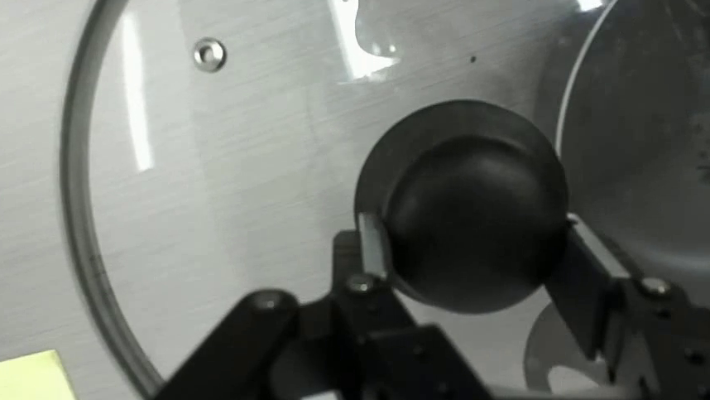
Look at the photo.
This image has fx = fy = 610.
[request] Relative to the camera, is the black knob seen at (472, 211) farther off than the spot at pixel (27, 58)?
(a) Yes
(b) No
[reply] b
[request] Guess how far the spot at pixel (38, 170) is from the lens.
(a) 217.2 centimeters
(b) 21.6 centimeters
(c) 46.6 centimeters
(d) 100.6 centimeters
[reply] c
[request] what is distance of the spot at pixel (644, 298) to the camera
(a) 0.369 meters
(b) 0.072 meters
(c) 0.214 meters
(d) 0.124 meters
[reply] d
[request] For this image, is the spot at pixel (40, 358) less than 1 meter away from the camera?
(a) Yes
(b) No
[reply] a
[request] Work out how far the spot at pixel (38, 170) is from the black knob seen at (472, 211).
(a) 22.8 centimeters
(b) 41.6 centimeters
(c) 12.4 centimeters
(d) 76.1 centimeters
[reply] b
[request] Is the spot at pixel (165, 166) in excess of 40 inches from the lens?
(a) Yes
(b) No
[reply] b
